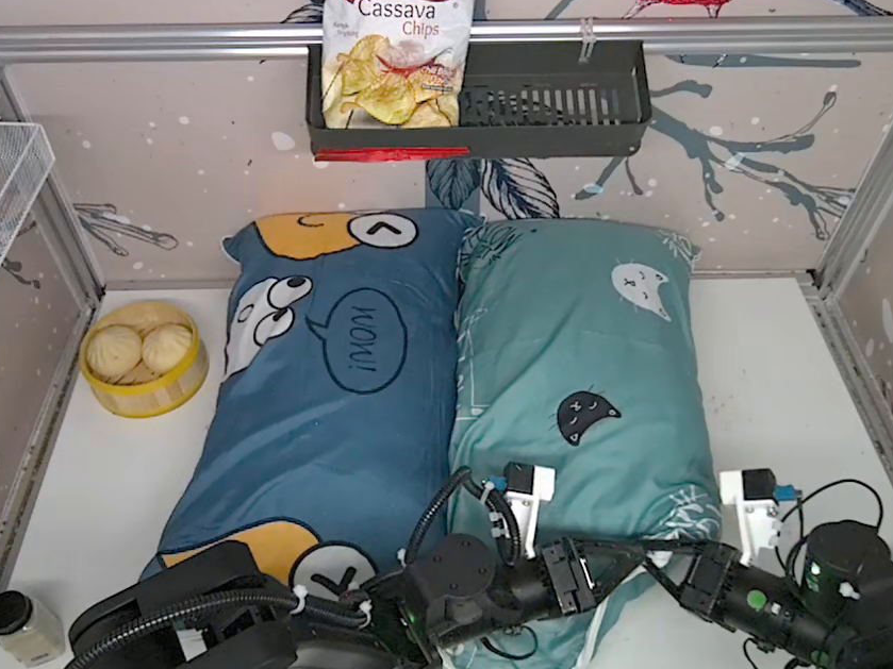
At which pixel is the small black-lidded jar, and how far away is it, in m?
(11, 609), 0.798 m
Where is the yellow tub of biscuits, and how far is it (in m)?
(141, 360), 1.086 m
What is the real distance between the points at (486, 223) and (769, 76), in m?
0.43
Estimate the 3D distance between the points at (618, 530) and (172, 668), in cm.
48.1
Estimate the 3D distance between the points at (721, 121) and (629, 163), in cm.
13.3
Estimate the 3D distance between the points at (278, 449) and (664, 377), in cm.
45.9
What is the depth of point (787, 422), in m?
1.06
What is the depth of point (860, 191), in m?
1.15
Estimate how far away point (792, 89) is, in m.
1.03
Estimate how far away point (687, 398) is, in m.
0.93
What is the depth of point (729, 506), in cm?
71.2
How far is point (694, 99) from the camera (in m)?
1.05
